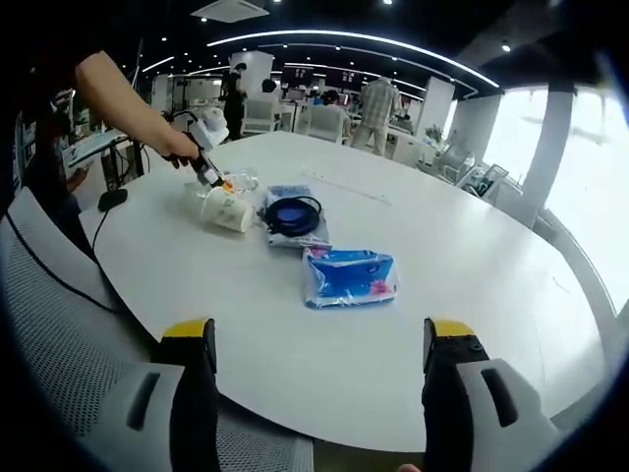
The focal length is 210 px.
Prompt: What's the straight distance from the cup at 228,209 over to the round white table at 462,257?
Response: 51.6 cm

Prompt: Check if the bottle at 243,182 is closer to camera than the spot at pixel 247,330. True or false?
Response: false

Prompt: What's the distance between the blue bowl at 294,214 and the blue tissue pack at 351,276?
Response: 17.7 cm

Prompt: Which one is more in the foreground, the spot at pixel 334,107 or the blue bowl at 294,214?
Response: the blue bowl at 294,214

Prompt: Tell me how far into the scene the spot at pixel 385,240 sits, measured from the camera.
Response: 41.2 cm

